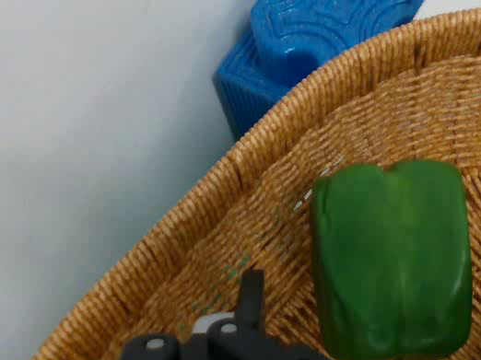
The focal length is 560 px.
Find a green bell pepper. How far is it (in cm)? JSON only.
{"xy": [392, 263], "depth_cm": 20.7}
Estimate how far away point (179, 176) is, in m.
0.47
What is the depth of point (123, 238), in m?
0.44
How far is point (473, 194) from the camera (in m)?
0.28
